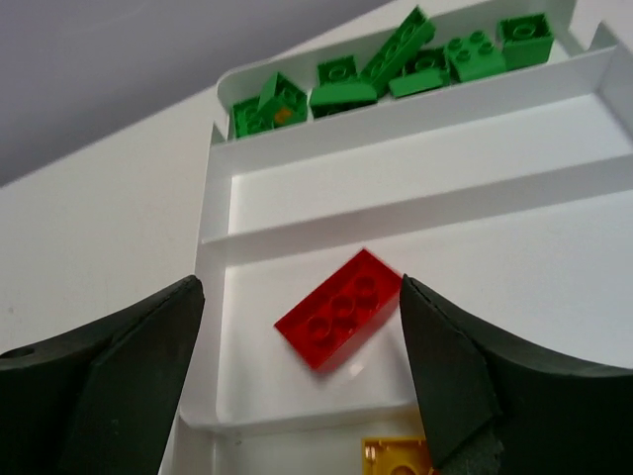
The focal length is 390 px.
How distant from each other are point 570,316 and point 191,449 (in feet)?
0.623

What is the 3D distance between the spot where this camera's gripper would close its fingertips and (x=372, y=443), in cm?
7.4

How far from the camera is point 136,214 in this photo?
305 mm

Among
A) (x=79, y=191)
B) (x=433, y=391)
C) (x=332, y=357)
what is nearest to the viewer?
(x=433, y=391)

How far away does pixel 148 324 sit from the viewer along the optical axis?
10.1 centimetres

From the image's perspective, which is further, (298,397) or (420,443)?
(298,397)

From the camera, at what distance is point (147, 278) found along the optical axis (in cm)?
26.8

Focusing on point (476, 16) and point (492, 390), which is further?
point (476, 16)

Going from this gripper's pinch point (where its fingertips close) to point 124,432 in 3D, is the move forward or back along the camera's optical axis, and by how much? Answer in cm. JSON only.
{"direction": "back", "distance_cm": 6.1}

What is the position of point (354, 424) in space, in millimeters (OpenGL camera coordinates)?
(18, -86, -183)

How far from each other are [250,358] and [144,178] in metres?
0.195

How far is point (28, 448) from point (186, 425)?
0.123 m

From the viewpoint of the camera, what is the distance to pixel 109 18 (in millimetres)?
336

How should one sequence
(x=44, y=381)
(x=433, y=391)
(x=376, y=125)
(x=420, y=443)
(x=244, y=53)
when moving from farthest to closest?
(x=244, y=53) → (x=376, y=125) → (x=420, y=443) → (x=433, y=391) → (x=44, y=381)

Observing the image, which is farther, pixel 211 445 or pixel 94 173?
pixel 94 173

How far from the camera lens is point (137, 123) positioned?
372 millimetres

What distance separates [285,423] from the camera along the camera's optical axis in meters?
0.179

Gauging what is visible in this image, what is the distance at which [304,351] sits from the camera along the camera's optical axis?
186mm

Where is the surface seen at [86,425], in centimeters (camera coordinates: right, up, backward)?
(-4.5, -3.5, -7.4)

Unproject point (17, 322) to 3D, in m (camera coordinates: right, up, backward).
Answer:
(-0.216, -0.057, -0.277)

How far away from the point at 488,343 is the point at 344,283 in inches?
4.67

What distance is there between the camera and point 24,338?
10.49 inches

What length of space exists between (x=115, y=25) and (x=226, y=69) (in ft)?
0.347

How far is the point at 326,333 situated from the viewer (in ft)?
0.604

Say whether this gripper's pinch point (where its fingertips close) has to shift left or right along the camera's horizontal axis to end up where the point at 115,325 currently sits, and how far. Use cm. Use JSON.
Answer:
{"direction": "left", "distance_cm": 4.3}

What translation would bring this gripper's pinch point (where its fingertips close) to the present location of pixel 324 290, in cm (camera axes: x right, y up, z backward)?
(1.0, -0.8, -5.0)

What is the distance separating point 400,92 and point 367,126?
30mm
